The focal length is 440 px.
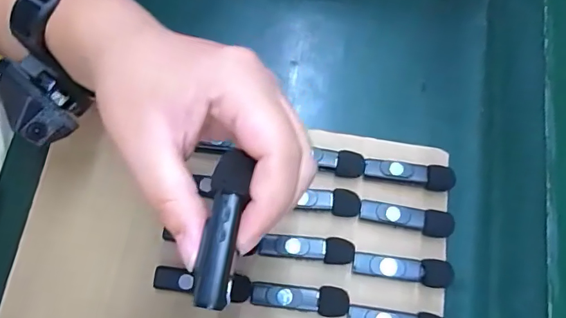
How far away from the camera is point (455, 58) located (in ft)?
1.201

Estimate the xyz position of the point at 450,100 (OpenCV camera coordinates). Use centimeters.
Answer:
(13.4, -4.7, 35.5)

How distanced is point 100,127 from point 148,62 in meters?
0.164

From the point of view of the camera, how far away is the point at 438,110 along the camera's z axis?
0.353 meters

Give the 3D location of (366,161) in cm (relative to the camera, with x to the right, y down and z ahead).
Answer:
(6.2, 0.2, 32.3)

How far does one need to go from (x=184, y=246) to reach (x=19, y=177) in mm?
211

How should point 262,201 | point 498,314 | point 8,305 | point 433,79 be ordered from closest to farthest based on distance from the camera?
point 262,201 < point 8,305 < point 498,314 < point 433,79

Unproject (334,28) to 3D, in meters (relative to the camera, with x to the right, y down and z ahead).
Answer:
(0.045, -0.116, 0.391)

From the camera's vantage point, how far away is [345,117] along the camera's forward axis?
35.4cm

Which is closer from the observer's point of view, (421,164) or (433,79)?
(421,164)

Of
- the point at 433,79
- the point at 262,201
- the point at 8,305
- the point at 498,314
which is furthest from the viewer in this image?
the point at 433,79

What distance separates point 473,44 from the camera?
0.369 metres

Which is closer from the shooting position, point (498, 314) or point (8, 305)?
point (8, 305)

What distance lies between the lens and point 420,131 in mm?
345

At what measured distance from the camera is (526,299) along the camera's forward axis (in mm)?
323

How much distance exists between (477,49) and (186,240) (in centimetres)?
30.7

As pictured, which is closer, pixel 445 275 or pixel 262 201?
pixel 262 201

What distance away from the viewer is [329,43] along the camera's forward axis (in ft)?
1.265

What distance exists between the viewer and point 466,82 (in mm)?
360

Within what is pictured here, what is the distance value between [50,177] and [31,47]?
103mm

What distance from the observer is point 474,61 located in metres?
0.367

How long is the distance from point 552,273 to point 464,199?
86 millimetres

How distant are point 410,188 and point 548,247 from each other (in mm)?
118
